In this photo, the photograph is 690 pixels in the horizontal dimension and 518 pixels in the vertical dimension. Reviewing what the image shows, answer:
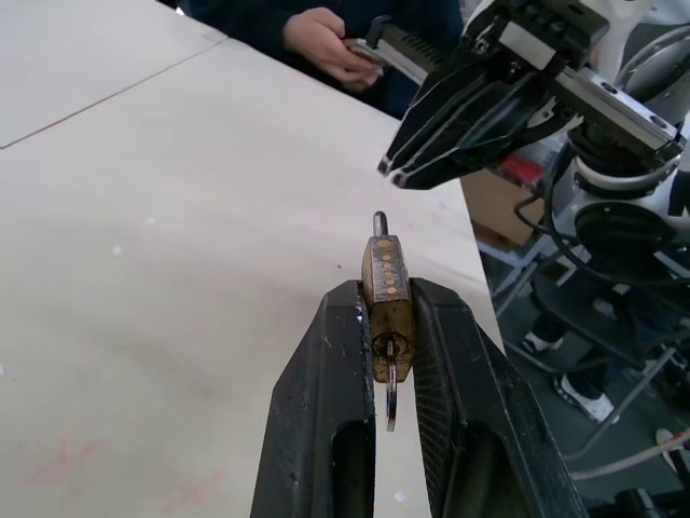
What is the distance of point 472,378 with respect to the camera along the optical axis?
6.4 centimetres

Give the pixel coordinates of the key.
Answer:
(388,403)

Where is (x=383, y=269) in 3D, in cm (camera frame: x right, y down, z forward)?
(0.8, 0.2, 9.6)

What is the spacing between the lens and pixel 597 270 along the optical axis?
31.7 cm

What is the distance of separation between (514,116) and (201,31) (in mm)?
561

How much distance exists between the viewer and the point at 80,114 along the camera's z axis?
1.025ft

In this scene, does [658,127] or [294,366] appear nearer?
[294,366]

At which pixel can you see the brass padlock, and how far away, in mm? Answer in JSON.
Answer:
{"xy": [387, 297], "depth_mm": 87}

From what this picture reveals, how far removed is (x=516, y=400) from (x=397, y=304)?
3.0cm

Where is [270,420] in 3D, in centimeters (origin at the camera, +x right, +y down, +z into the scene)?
(-1.2, 2.5, 6.5)

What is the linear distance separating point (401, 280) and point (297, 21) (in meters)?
0.70

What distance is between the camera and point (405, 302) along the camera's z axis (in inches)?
3.40

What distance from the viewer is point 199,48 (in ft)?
1.70

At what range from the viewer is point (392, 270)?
0.10 m

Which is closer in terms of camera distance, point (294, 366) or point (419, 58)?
point (294, 366)

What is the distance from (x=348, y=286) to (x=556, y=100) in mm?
108

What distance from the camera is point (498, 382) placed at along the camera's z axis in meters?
0.07

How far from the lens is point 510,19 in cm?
14.2
